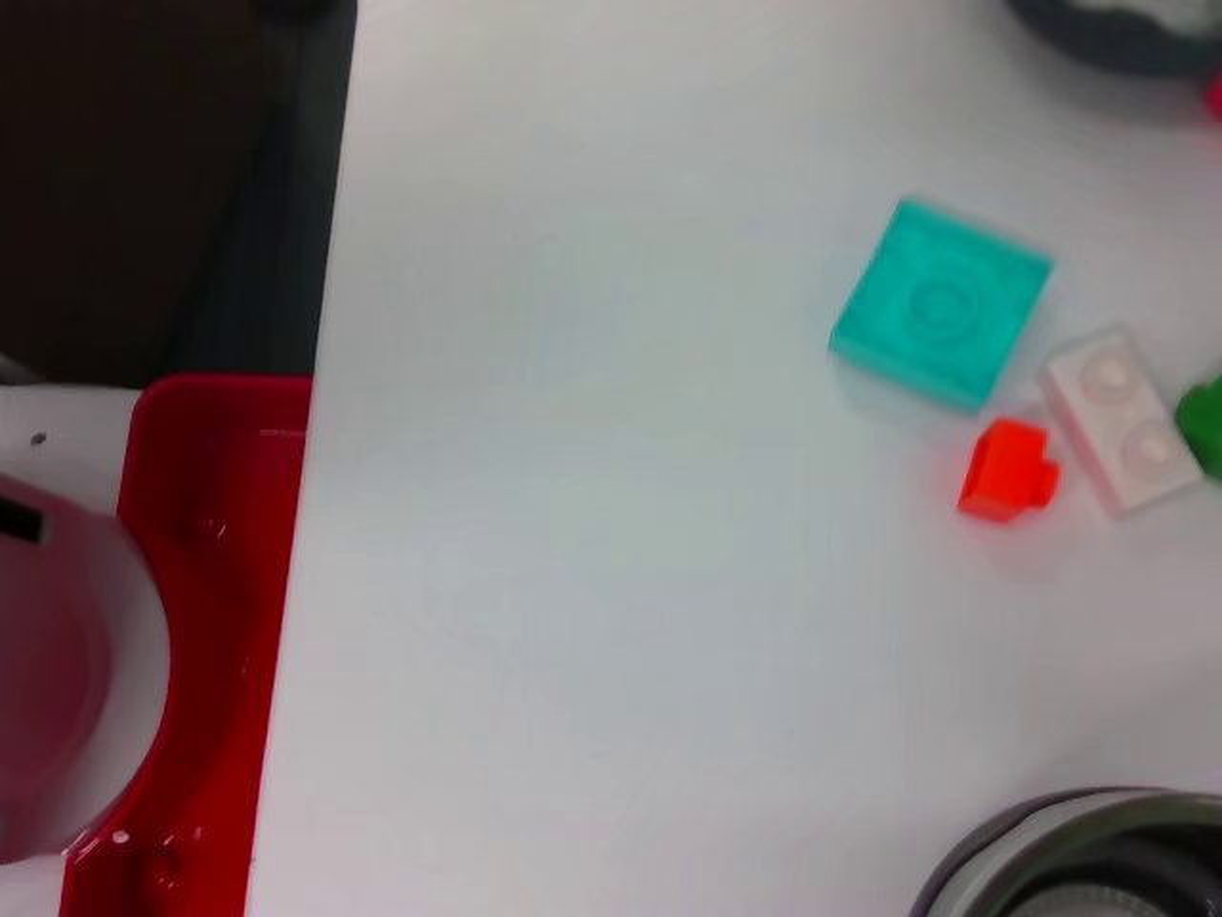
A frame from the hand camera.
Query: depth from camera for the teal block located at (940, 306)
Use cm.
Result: 22.7
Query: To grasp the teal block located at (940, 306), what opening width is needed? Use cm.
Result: 3.1
